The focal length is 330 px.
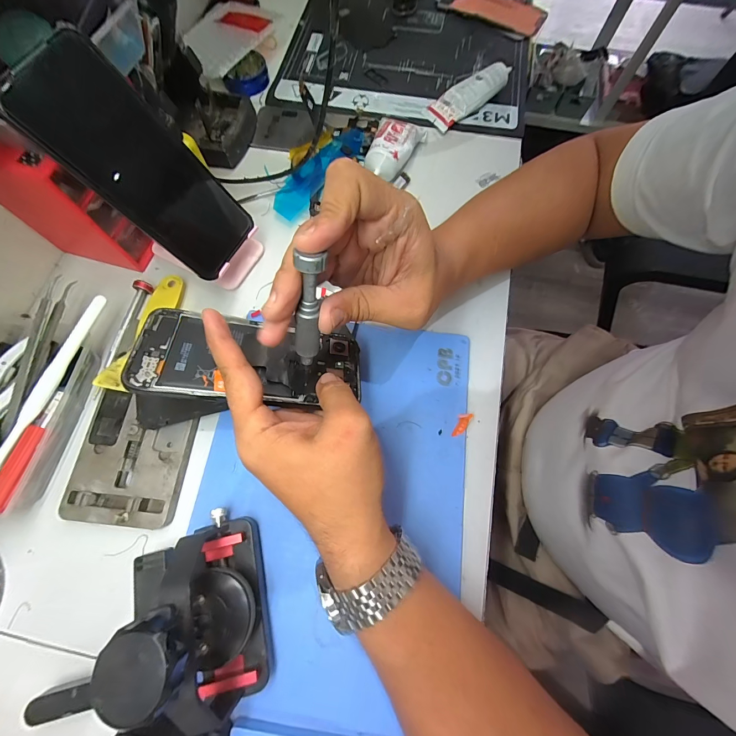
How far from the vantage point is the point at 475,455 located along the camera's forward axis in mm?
300

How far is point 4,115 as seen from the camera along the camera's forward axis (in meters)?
0.202

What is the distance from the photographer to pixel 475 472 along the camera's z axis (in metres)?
0.298

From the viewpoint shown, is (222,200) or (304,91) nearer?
(222,200)

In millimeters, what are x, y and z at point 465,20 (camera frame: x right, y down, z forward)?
(145, -516, 493)

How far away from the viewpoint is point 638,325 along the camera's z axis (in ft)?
4.091

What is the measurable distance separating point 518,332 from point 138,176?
527 mm

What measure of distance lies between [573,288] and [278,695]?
138.2 cm

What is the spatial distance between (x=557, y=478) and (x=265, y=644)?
12.09 inches

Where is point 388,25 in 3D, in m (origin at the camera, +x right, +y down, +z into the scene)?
(0.031, -0.516, 0.500)

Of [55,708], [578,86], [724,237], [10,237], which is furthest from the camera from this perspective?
[578,86]

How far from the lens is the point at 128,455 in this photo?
11.01 inches

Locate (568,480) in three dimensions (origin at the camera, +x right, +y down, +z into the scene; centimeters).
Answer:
(20.2, 11.3, 33.4)

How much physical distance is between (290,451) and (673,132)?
0.381m

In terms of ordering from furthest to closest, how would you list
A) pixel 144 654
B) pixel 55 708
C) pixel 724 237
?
pixel 724 237 → pixel 55 708 → pixel 144 654

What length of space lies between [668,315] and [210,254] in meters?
1.545

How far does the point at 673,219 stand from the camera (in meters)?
0.275

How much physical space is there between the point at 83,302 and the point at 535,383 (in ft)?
1.792

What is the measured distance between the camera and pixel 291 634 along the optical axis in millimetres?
247

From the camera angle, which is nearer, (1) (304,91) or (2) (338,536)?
(2) (338,536)

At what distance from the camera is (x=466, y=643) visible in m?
0.200

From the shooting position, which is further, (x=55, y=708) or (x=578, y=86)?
(x=578, y=86)

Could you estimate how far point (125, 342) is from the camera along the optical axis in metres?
0.322
